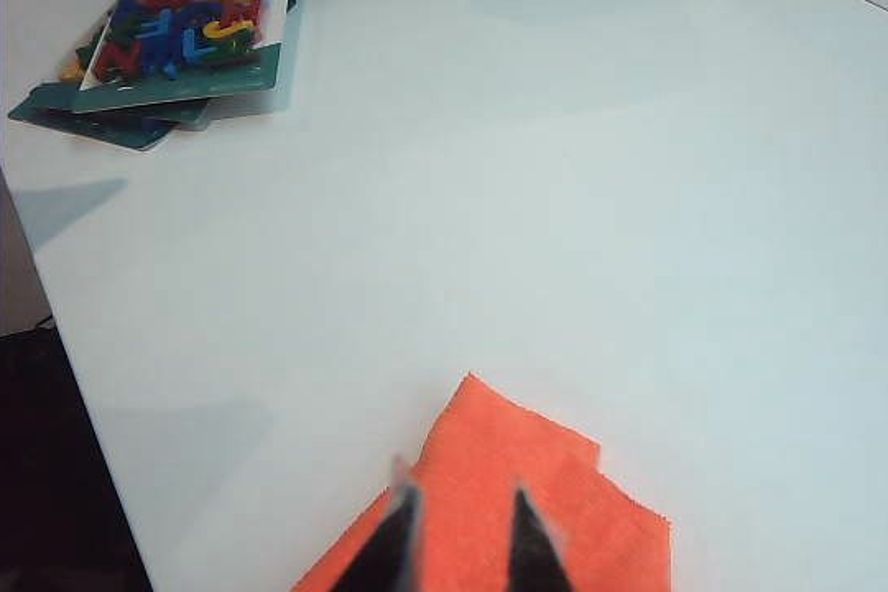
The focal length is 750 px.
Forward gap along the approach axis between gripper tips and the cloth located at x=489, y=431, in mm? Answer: 155 mm.
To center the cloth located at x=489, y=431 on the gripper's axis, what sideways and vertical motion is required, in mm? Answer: 12 mm to the left / 161 mm down.
